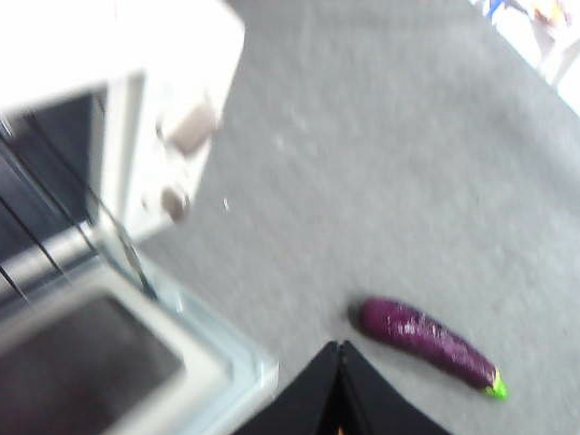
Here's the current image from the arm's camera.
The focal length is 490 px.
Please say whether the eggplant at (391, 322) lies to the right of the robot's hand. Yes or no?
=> Yes.
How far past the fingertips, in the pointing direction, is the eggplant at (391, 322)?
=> 28.0 centimeters.
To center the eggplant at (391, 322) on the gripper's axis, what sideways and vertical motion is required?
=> Right by 4.5 centimeters and down by 13.3 centimeters.
